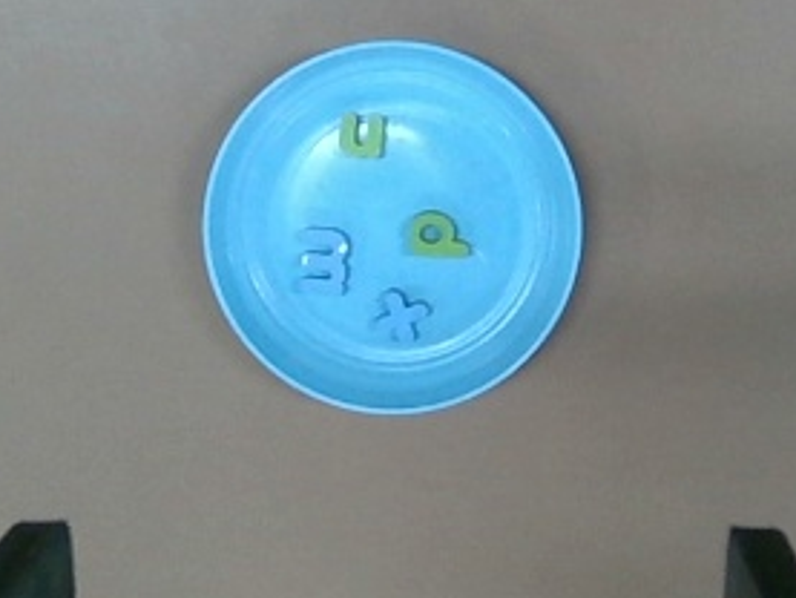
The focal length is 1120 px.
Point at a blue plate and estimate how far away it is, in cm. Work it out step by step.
Position in the image: (504, 162)
Edges: (259, 94), (525, 360)
Size in the image = √((525 − 259)² + (360 − 94)²) = 376 px
Real size ≈ 20.0 cm
Depth = focal length × real size / size in the image = 1120 × 20.0 / 376 = 59.6 cm
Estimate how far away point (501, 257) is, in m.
0.612
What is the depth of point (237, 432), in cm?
62.4
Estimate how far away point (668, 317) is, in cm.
62.3
